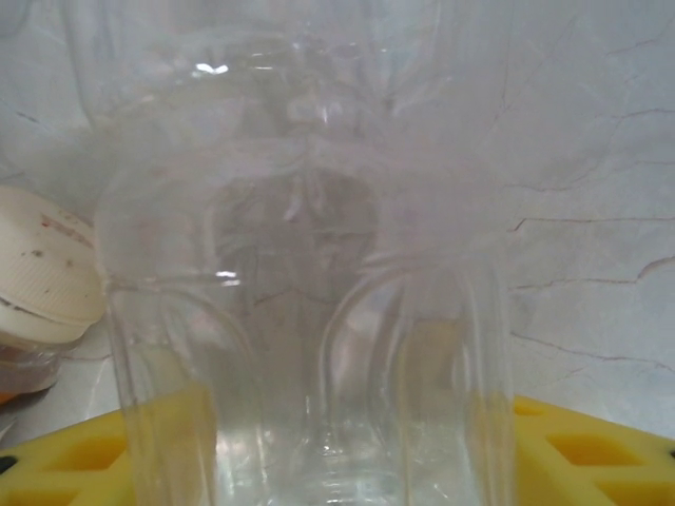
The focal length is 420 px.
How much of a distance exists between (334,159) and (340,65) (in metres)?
0.023

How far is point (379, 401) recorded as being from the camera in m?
0.109

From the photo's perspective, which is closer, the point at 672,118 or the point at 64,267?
the point at 64,267

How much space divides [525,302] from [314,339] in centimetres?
5.5

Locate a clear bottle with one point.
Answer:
(306, 316)

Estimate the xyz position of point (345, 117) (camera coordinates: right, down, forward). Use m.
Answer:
(0.003, -0.033, 0.101)

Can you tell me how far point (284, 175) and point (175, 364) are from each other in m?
0.056

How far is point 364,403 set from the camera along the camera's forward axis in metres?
0.109

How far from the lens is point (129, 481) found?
0.058 meters

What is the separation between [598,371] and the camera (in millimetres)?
109

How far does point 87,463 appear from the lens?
0.229 feet

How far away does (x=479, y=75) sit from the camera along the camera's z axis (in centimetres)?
10.1

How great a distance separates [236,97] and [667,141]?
0.108m

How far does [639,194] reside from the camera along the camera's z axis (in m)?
0.105

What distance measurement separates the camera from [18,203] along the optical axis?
7.8 cm

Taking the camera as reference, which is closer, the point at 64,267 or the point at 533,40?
the point at 64,267

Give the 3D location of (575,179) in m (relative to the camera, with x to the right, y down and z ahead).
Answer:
(0.061, -0.019, 0.104)
